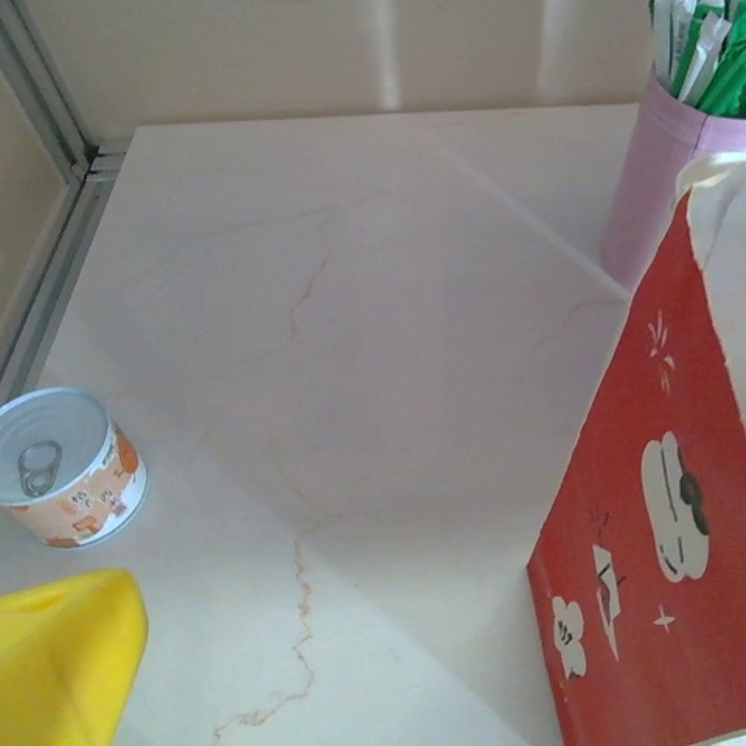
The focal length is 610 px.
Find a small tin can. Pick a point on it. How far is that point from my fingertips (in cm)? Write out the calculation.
Where the fingertips would meet: at (449, 599), depth ≈ 9.4 cm
Small tin can: at (52, 467), depth ≈ 32.7 cm
Forward = object depth − fingertip depth = 32.7 − 9.4 = 23.3 cm
Right of the fingertips ≈ -21.0 cm
Down from the fingertips ≈ 1.6 cm
Straight-line distance = √(forward² + right² + down²) = √(23.3² + (-21.0)² + 1.6²) = 31.4 cm
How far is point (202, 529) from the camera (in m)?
0.368
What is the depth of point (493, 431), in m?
0.410
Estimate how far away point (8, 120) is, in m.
0.551
